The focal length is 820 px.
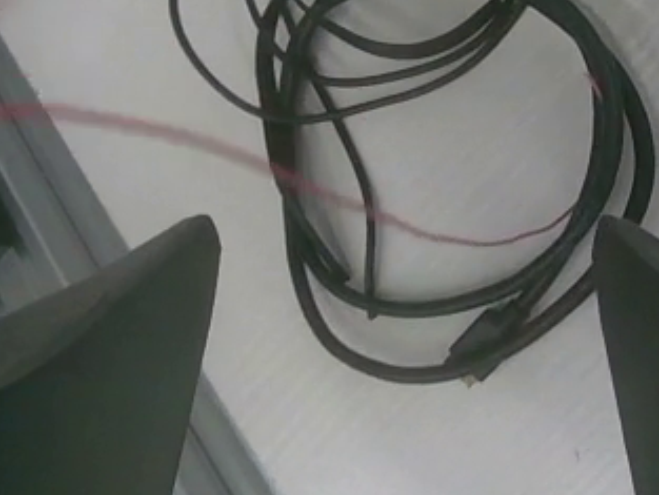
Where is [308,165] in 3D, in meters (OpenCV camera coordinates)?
(-0.007, -0.030, 0.300)

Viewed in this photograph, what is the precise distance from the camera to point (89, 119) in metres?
0.366

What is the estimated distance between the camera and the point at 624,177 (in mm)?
234

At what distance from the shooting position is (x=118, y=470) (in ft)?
0.364

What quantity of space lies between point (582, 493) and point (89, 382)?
0.189 meters

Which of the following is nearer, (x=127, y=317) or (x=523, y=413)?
(x=127, y=317)

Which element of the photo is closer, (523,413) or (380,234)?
(523,413)

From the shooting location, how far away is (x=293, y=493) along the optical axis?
308 millimetres

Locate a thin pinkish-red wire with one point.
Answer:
[474, 245]

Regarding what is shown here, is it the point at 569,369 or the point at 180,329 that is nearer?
the point at 180,329

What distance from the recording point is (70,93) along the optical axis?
0.373 meters

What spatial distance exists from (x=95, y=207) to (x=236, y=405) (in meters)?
0.109

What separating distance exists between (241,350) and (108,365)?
216mm

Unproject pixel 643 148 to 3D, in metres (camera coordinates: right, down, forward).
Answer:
(0.088, -0.027, 0.221)

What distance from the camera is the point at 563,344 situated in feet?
0.816

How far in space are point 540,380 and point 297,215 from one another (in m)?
0.101

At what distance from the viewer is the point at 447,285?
0.270m

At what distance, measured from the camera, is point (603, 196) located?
0.226m
